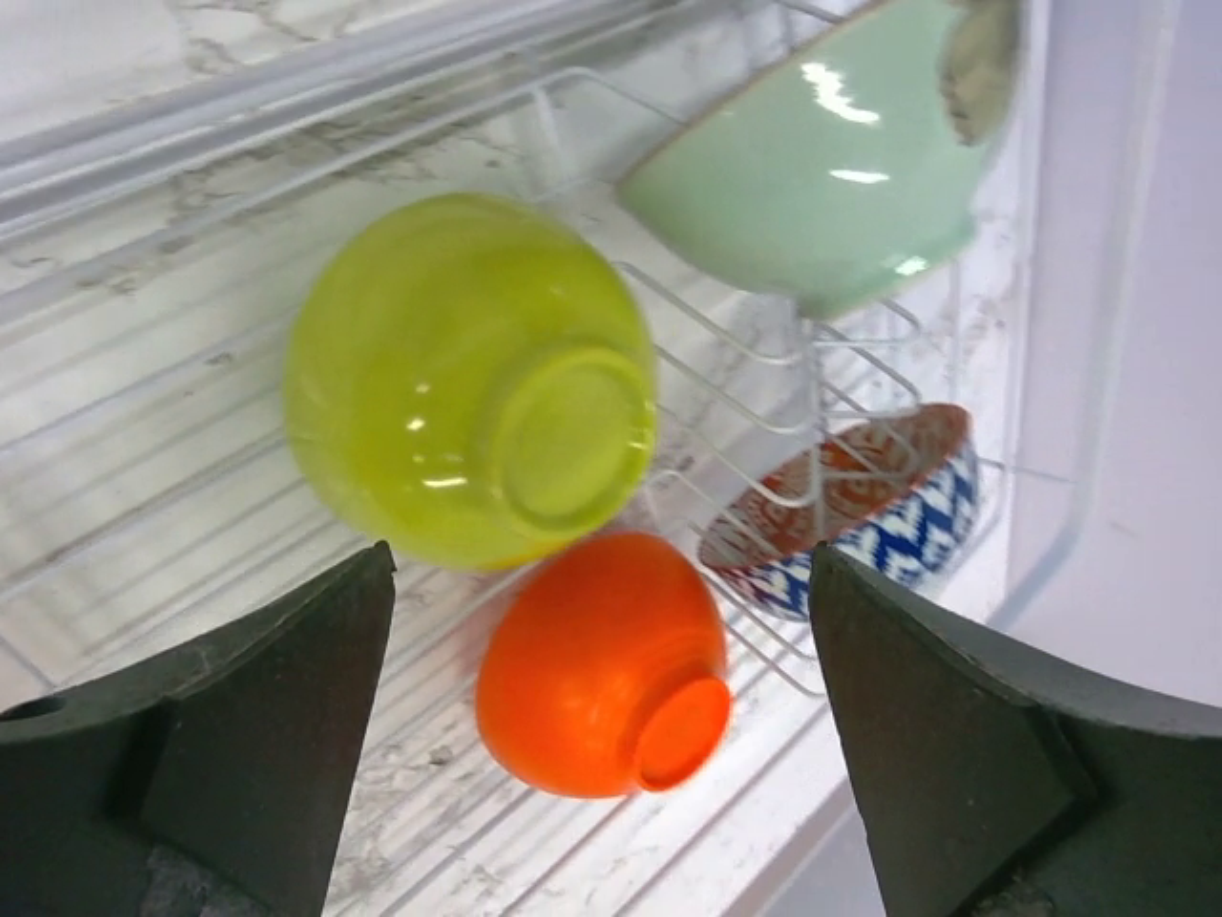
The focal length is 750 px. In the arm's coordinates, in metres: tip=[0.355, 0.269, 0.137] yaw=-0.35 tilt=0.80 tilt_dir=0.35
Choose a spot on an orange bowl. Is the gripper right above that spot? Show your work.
Orange bowl: pixel (604, 698)
Spot straight below the gripper: (492, 497)
Error right in the picture ≈ 0.048 m
Error up in the picture ≈ -0.096 m
Picture right, in the arm's axes = (cos(yaw), sin(yaw)) = (cos(-0.35), sin(-0.35)) = (0.939, -0.343)
Picture up, in the arm's axes = (-sin(yaw), cos(yaw)) = (0.343, 0.939)
Move = error right × picture right + error up × picture up = 0.048 × (0.939, -0.343) + (-0.096) × (0.343, 0.939) = (0.012, -0.107) m
Goal = tip + move = (0.355, 0.269) + (0.012, -0.107) = (0.367, 0.162) m
Distance to move = √(0.012² + (-0.107)²) = 0.108 m
Lined up (within 0.02 m)? 0.108 ≥ 0.02, so no
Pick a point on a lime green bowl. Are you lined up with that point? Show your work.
Lime green bowl: pixel (472, 381)
Spot straight below the gripper: (492, 497)
Error right in the picture ≈ 0.001 m
Error up in the picture ≈ 0.027 m
Picture right, in the arm's axes = (cos(yaw), sin(yaw)) = (cos(-0.35), sin(-0.35)) = (0.939, -0.343)
Picture up, in the arm's axes = (-sin(yaw), cos(yaw)) = (0.343, 0.939)
Move = error right × picture right + error up × picture up = 0.001 × (0.939, -0.343) + 0.027 × (0.343, 0.939) = (0.010, 0.025) m
Goal = tip + move = (0.355, 0.269) + (0.010, 0.025) = (0.365, 0.294) m
Distance to move = √(0.010² + 0.025²) = 0.027 m
Lined up (within 0.02 m)? 0.027 ≥ 0.02, so no
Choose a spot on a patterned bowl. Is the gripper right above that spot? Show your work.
Patterned bowl: pixel (884, 511)
Spot straight below the gripper: (492, 497)
Error right in the picture ≈ 0.125 m
Error up in the picture ≈ -0.030 m
Picture right, in the arm's axes = (cos(yaw), sin(yaw)) = (cos(-0.35), sin(-0.35)) = (0.939, -0.343)
Picture up, in the arm's axes = (-sin(yaw), cos(yaw)) = (0.343, 0.939)
Move = error right × picture right + error up × picture up = 0.125 × (0.939, -0.343) + (-0.030) × (0.343, 0.939) = (0.107, -0.071) m
Goal = tip + move = (0.355, 0.269) + (0.107, -0.071) = (0.462, 0.198) m
Distance to move = √(0.107² + (-0.071)²) = 0.128 m
Lined up (within 0.02 m)? 0.128 ≥ 0.02, so no
